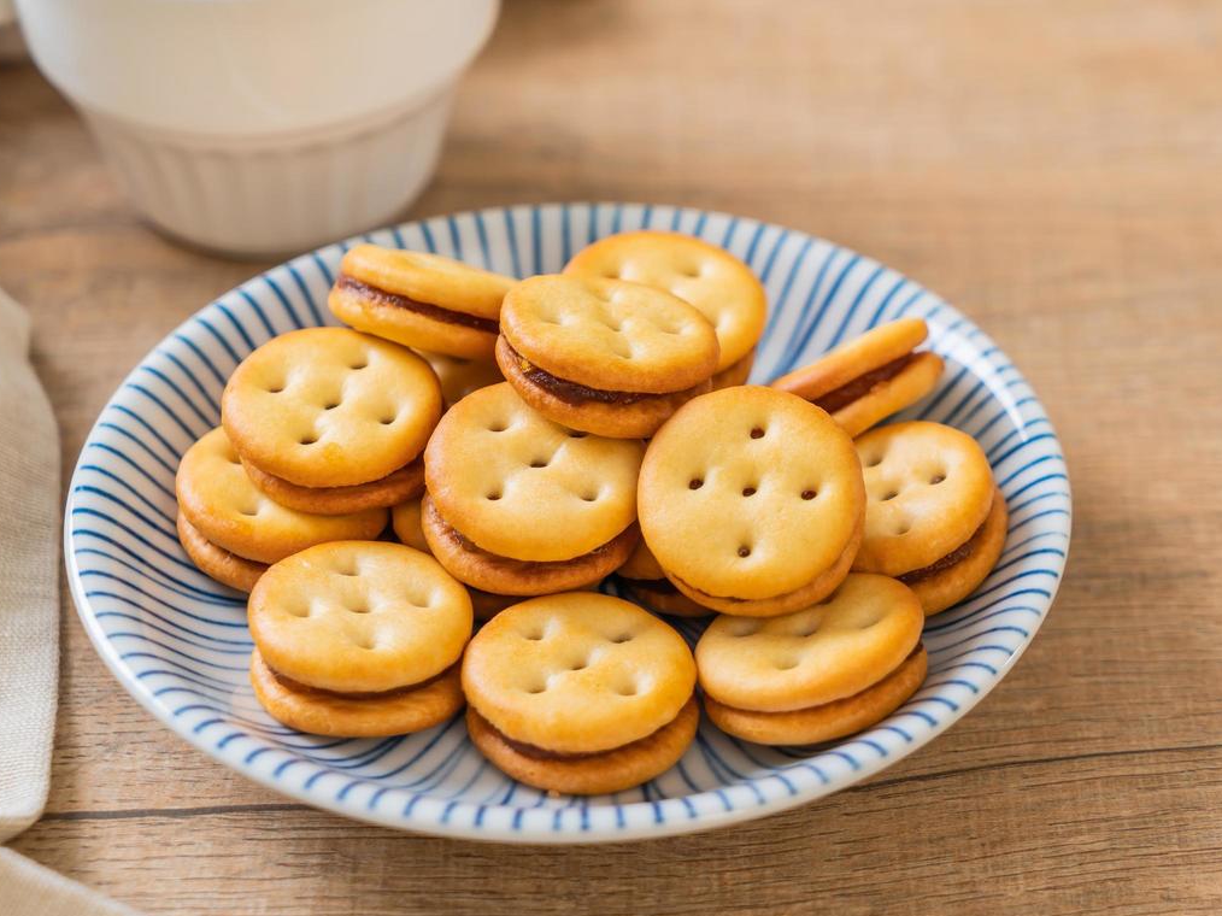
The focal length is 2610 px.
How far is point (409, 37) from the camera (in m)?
0.549
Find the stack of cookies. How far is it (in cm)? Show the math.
Pixel: (581, 508)
Edges: (177, 493), (999, 536)
Size in the image = √((999 − 177)² + (536 − 493)²) = 823 px
True size ≈ 14.9 cm
Depth = focal length × true size / size in the image = 2610 × 14.9 / 823 = 47.3 cm
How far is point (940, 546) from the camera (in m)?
0.480
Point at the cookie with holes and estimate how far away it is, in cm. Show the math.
Pixel: (580, 693)
Edges: (460, 680), (698, 708)
Size in the image = √((698 − 460)² + (708 − 680)²) = 240 px
True size ≈ 4.1 cm
Depth = focal length × true size / size in the image = 2610 × 4.1 / 240 = 44.6 cm
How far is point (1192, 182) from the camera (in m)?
0.639
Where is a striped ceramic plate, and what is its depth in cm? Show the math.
Pixel: (441, 764)
Edges: (74, 580), (1065, 503)
Size in the image = √((1065 − 74)² + (580 − 503)²) = 994 px
True size ≈ 18.2 cm
Depth = focal length × true size / size in the image = 2610 × 18.2 / 994 = 47.8 cm
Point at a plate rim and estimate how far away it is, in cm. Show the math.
Pixel: (585, 832)
Edges: (75, 591), (1067, 569)
Size in the image = √((1067 − 75)² + (591 − 569)²) = 992 px
True size ≈ 16.5 cm
Depth = focal length × true size / size in the image = 2610 × 16.5 / 992 = 43.4 cm
